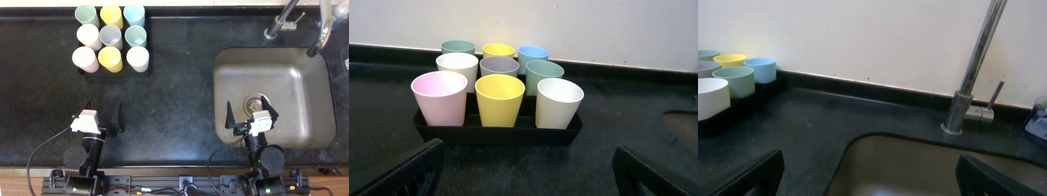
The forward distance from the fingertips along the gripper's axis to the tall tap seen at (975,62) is 26.5 centimeters.
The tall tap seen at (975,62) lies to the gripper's right.
